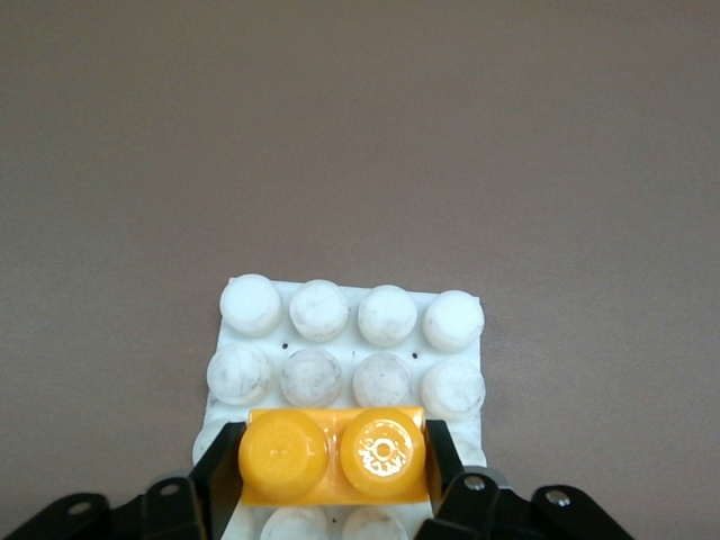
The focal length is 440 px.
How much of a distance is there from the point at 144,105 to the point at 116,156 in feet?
0.123

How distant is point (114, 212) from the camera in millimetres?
232

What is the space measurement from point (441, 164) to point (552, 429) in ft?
0.490

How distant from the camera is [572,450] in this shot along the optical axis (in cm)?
20.0

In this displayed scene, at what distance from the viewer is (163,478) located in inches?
4.54

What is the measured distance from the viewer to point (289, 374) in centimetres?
19.1

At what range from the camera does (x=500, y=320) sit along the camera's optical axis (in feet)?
0.721

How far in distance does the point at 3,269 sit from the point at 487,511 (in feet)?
0.816

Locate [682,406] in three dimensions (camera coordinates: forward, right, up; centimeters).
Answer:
(20.8, 15.4, -6.4)

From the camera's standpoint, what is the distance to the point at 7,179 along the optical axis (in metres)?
0.236

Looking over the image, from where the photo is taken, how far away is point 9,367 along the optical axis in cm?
20.3

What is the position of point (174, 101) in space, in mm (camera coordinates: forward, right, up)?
(257, -112, 103)

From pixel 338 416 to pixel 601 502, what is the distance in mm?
133

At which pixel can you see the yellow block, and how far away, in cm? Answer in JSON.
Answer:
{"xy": [333, 455], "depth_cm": 14.7}

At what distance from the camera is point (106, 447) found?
7.61 inches

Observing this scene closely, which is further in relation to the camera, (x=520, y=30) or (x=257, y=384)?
(x=520, y=30)

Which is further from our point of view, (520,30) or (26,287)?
(520,30)
